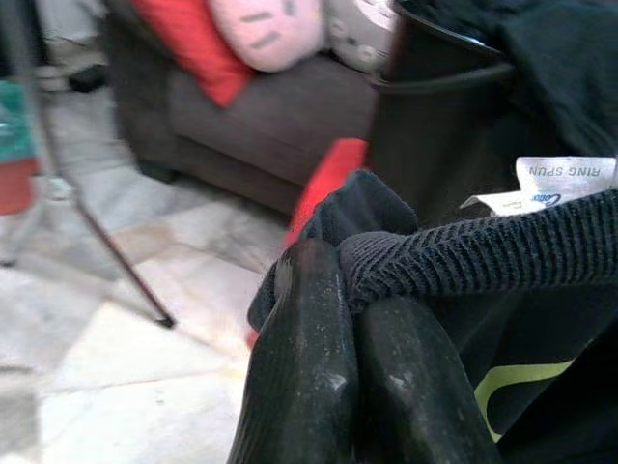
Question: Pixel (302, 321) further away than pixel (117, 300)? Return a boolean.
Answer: False

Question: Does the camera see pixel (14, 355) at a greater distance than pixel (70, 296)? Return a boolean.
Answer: False

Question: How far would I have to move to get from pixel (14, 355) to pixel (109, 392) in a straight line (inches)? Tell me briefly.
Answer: 7.8 in or so.

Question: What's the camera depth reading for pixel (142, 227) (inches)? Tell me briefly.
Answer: 40.6 in.

